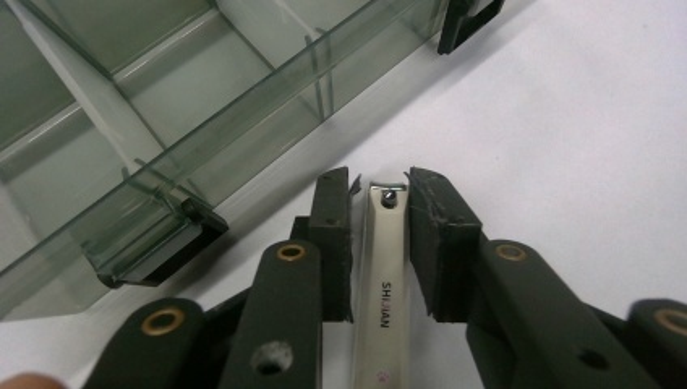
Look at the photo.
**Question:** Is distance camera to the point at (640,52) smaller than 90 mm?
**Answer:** No

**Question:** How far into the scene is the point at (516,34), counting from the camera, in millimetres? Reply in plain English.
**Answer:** From the viewpoint of this photo, the point at (516,34) is 128 mm away.

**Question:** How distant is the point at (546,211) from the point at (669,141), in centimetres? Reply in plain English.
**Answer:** The real-world distance between the point at (669,141) and the point at (546,211) is approximately 4.9 cm.

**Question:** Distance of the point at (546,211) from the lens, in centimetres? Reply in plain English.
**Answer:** In this image, the depth of the point at (546,211) is roughly 11.0 cm.

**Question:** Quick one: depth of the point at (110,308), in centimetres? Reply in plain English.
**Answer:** The point at (110,308) lies at roughly 10.6 cm from the camera.

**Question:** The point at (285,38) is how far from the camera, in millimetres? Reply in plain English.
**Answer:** In this image, the depth of the point at (285,38) is roughly 94 mm.

